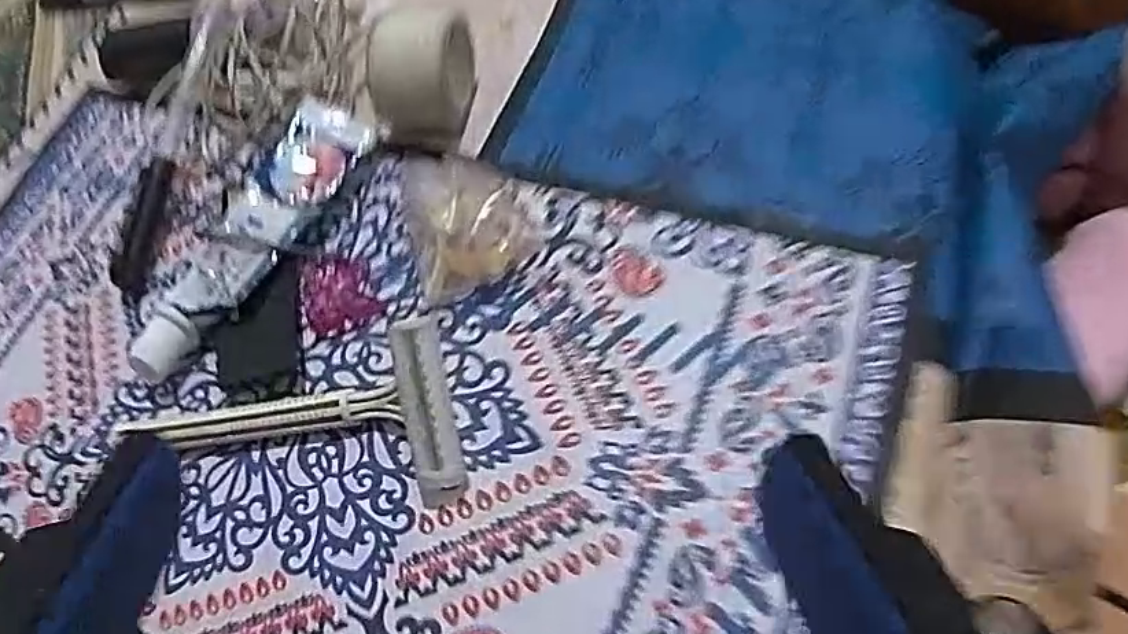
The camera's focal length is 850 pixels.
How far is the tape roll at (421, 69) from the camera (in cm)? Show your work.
Real size ≈ 3.7 cm
Edge pixels: (363, 74), (477, 87)
Apparent size = sqrt((477 - 363)^2 + (87 - 74)^2) = 115 px
Depth = focal length * real size / apparent size = 850 * 3.7 / 115 = 27.3 cm
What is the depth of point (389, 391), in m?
0.22
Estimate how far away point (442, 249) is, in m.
0.24
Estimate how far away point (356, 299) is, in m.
0.24
